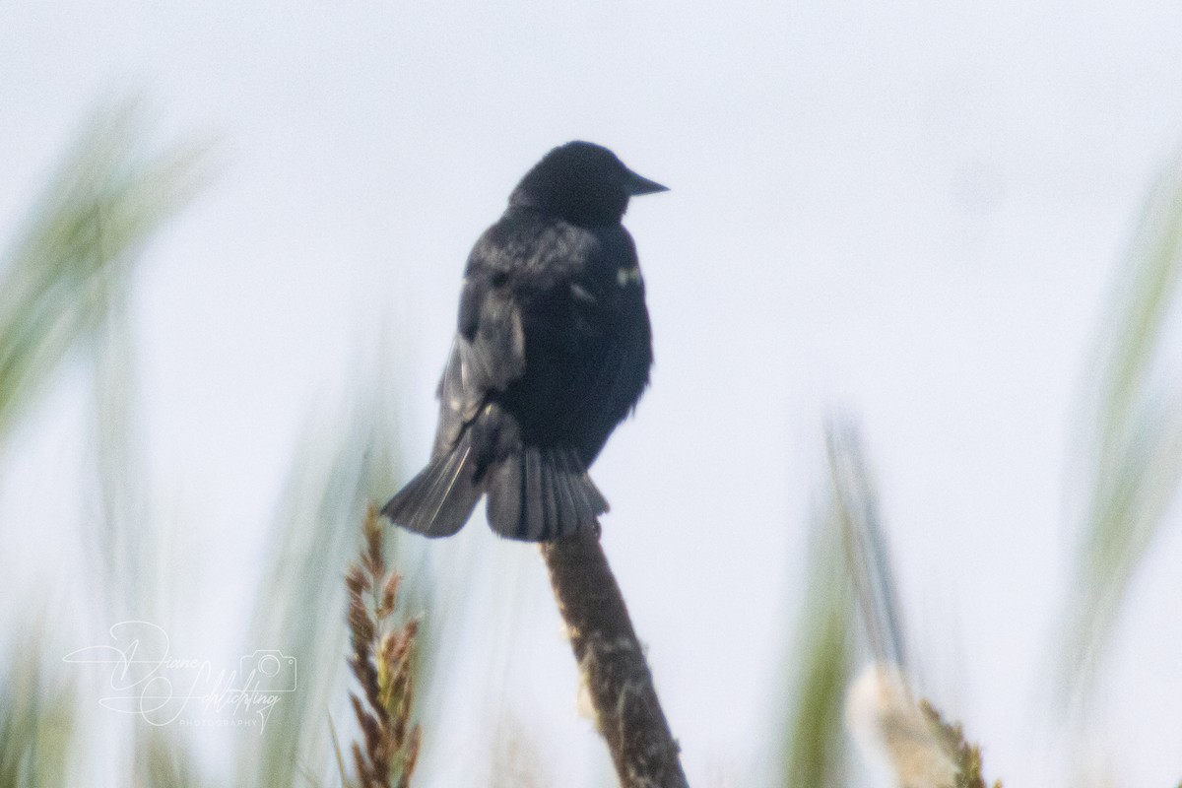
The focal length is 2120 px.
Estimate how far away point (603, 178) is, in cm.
104.8
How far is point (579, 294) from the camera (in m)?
0.884
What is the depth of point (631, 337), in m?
0.898
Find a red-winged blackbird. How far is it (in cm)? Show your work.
Position in the image: (538, 355)
Edge pixels: (492, 525), (598, 146)
Size in the image = √((598 − 492)² + (525 − 146)²) = 394 px
Real size ≈ 16.0 cm
Depth = focal length × real size ÷ size in the image = 2120 × 16.0 ÷ 394 = 86.1 cm
